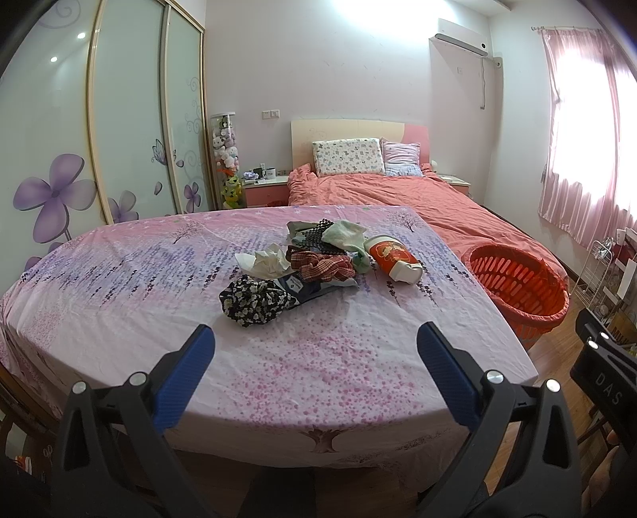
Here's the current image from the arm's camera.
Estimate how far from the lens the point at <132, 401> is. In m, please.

0.052 metres.

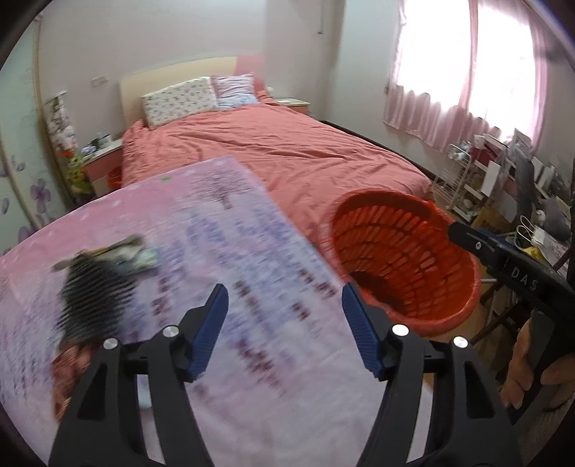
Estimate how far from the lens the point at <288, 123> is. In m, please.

1.423 metres.

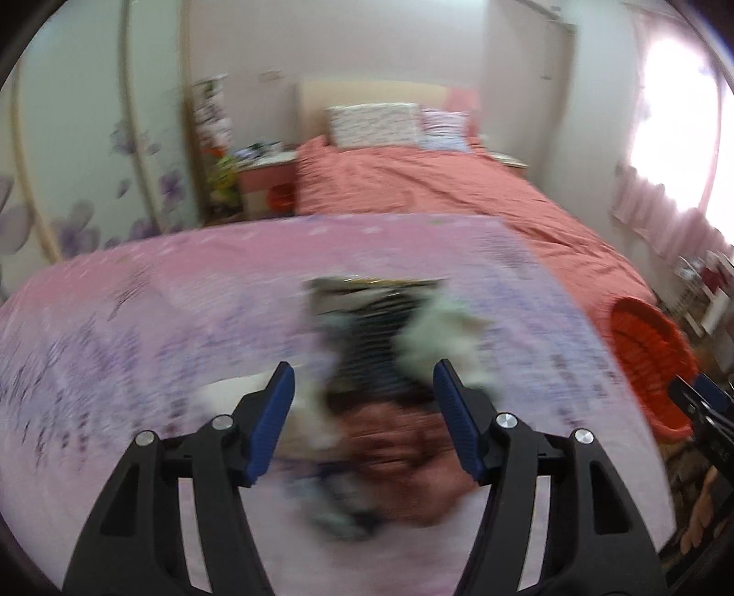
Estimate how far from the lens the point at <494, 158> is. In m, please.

1.818 metres.

